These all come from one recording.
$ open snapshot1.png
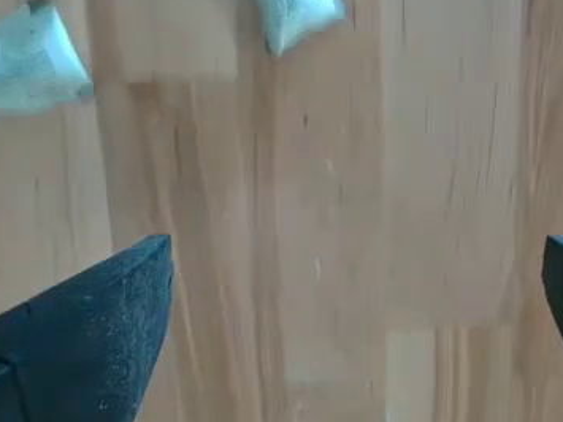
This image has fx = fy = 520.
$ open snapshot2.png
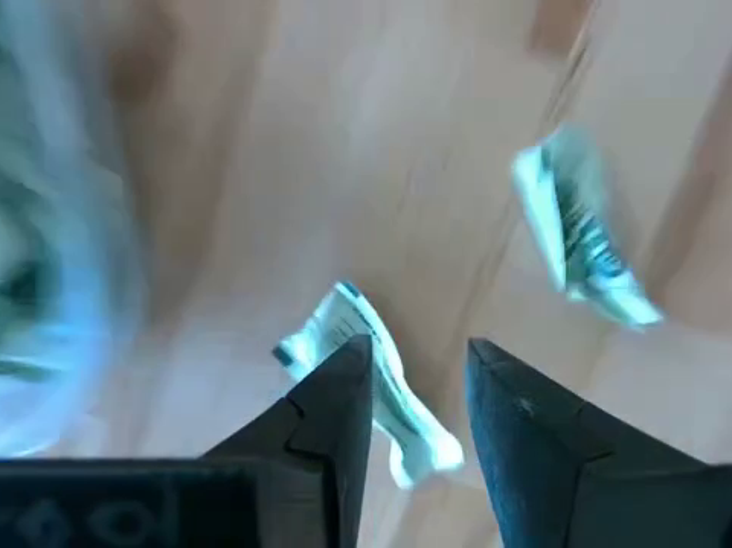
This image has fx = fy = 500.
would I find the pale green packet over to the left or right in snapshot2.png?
right
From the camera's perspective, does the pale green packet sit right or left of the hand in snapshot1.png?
left
